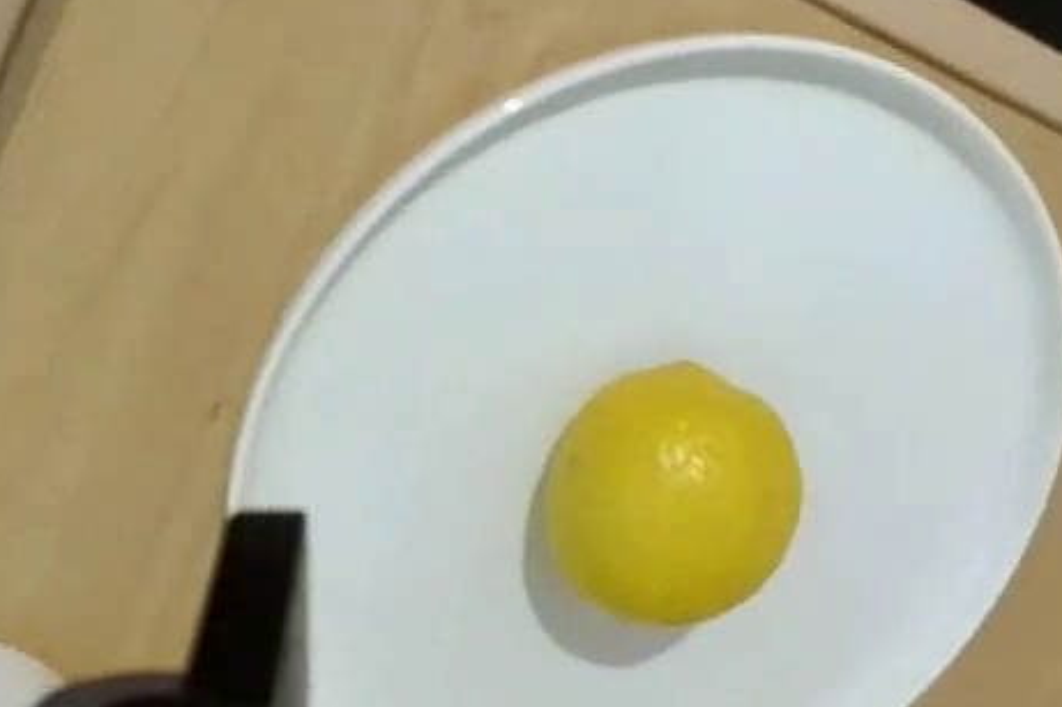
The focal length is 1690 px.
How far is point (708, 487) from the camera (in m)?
0.438
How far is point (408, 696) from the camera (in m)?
0.494
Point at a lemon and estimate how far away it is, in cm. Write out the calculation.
Position in the image: (678, 487)
Edge pixels: (608, 609), (731, 388)
Size in pixels = sqrt((731 - 608)**2 + (609 - 388)**2) = 253 px
Actual size ~ 6.9 cm
Depth = focal length * actual size / size in pixels = 1690 * 6.9 / 253 = 46.1 cm
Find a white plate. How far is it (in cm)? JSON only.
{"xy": [729, 206], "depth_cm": 46.1}
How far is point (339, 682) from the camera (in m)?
0.483
